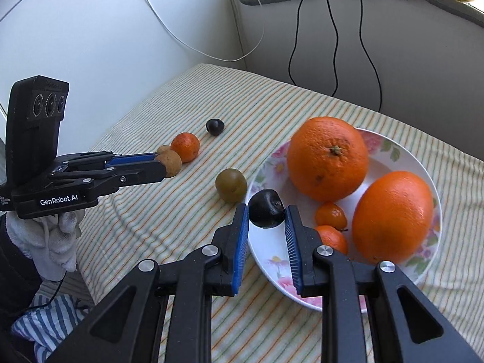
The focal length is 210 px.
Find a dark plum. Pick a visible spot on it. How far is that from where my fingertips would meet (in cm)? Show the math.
Where the fingertips would meet: at (265, 215), depth ≈ 12.9 cm
Dark plum: at (265, 207), depth ≈ 11.4 cm
Ahead = object depth - fingertip depth = 11.4 - 12.9 = -1.5 cm
Right of the fingertips ≈ 0.0 cm
Down from the fingertips ≈ -0.9 cm
Total distance = √(ahead² + right² + down²) = √((-1.5)² + 0.0² + (-0.9)²) = 1.7 cm
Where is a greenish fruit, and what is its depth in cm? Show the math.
Pixel: (231, 185)
Edges: (218, 193), (246, 179)
Size in the image = √((246 - 218)² + (193 - 179)²) = 31 px
Actual size ≈ 3.1 cm
Depth = focal length × actual size / size in the image = 210 × 3.1 / 31 = 21.0 cm
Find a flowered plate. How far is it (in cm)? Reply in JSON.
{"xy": [277, 266], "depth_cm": 13.7}
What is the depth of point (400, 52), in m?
0.295
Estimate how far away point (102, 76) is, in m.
0.305
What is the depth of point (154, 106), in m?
0.372
